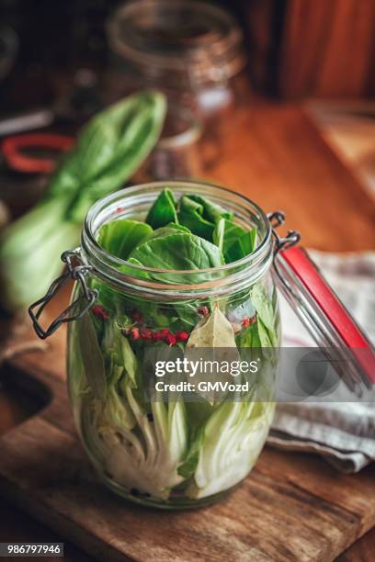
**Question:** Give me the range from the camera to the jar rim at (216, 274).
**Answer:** Roughly 66.7 centimetres.

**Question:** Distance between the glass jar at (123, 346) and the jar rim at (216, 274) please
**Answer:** Close to 6.3 centimetres.

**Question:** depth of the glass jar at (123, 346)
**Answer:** The glass jar at (123, 346) sits about 68.4 centimetres away.

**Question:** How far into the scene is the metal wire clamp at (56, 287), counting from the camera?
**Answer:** The metal wire clamp at (56, 287) sits about 69.4 centimetres away.

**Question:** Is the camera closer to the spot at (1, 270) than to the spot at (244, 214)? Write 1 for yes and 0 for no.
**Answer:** 0

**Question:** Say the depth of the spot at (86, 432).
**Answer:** Looks like 73.4 centimetres.

